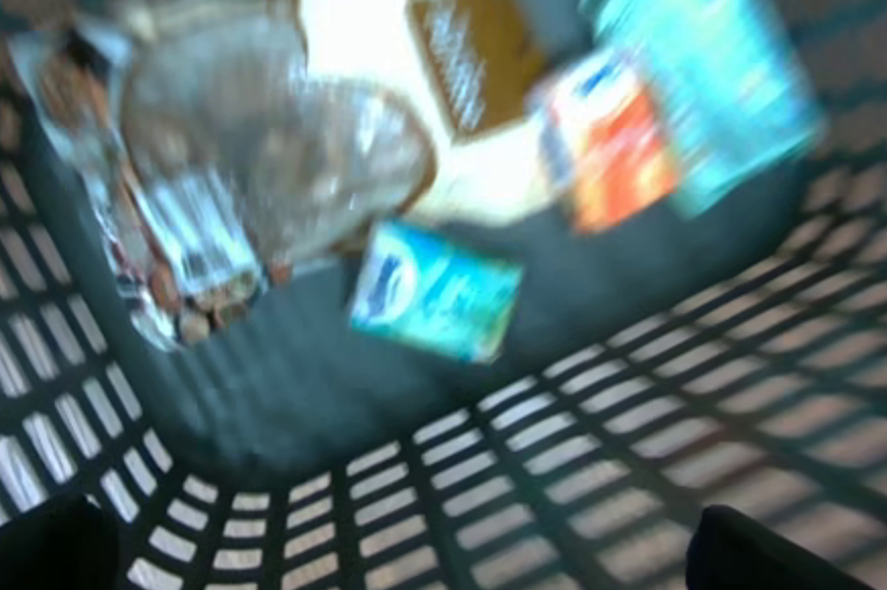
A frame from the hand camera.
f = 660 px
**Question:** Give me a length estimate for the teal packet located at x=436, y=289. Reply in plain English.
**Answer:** The span of the teal packet located at x=436, y=289 along its longest direction is 0.075 metres.

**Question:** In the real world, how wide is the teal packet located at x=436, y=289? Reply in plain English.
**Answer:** A gripper closing on the teal packet located at x=436, y=289 needs an opening of about 0.051 metres.

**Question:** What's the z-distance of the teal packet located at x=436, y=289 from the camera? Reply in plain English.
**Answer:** The teal packet located at x=436, y=289 sits 0.311 metres from the camera.

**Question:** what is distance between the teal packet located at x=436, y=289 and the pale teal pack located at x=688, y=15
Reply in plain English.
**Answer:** From the teal packet located at x=436, y=289 to the pale teal pack located at x=688, y=15 it is 0.177 metres.

